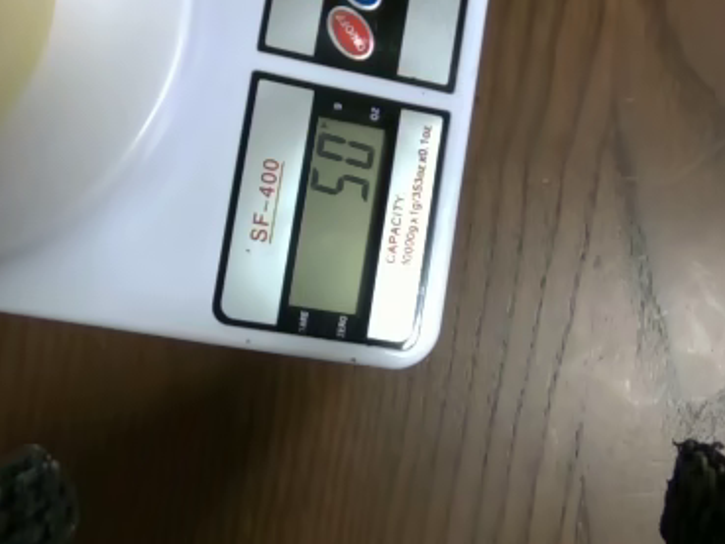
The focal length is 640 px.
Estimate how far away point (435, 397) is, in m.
0.19
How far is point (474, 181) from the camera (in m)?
0.20
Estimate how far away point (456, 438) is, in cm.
19.3
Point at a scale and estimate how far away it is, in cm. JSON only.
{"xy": [205, 193], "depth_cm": 16.7}
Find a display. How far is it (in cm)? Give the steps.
Position in the image: (340, 195)
Opposite edges: (323, 309), (351, 124)
Apparent span = sqrt((351 - 323)^2 + (309 - 124)^2) = 187 px
Physical span: about 5.1 cm
Distance = focal length * physical span / apparent span = 640 * 5.1 / 187 = 17.5 cm
